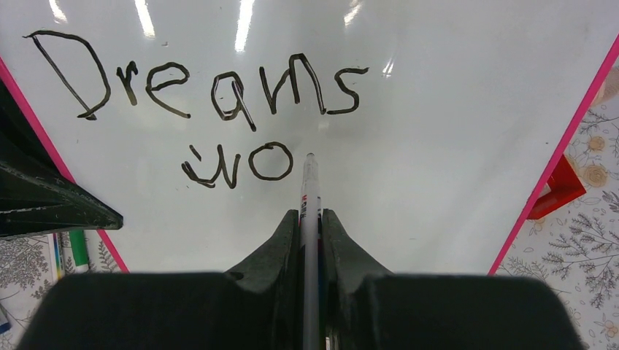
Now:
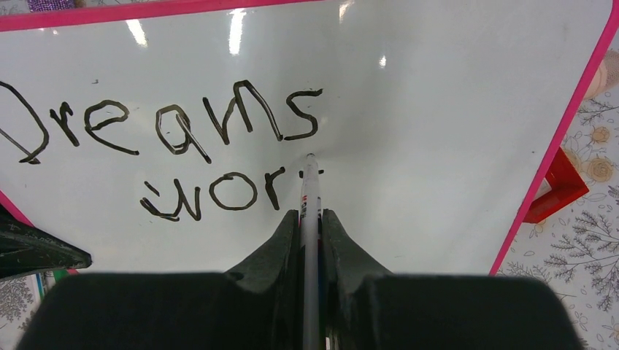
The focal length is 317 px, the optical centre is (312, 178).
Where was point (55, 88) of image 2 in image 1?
[127, 47]
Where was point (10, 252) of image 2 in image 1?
[52, 206]
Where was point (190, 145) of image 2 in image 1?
[240, 112]
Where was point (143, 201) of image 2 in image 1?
[184, 165]
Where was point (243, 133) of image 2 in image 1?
[290, 104]
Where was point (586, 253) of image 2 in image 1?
[581, 252]
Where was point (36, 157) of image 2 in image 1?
[93, 113]
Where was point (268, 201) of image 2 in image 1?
[300, 173]
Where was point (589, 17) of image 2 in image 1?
[607, 19]
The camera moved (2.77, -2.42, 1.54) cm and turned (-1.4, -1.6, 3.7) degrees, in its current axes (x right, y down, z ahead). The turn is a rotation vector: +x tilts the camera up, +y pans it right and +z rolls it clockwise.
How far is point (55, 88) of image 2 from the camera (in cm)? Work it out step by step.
Same point in image 1: (127, 47)
Lens distortion: small
Without the rotation = (127, 47) rotated by (1.4, 1.6, -3.7) degrees = (129, 52)
Parallax in x = 129 − 55 = 74 px
Pixels from centre = 129 − 312 = -183 px
Depth = (focal length × move right − pixels from centre × move ahead) ÷ parallax = (317 × 2.77 − (-183) × 1.54) ÷ 74 = (878.09 − (-281.82)) ÷ 74 = 1159.91 ÷ 74 = 15.7 cm
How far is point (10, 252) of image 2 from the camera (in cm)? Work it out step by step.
Same point in image 1: (52, 206)
Lens distortion: small
Without the rotation = (52, 206) rotated by (1.4, 1.6, -3.7) degrees = (69, 214)
Parallax in x = 69 − 10 = 59 px
Pixels from centre = 69 − 312 = -243 px
Depth = (focal length × move right − pixels from centre × move ahead) ÷ parallax = (317 × 2.77 − (-243) × 1.54) ÷ 59 = (878.09 − (-374.22)) ÷ 59 = 1252.31 ÷ 59 = 21.2 cm
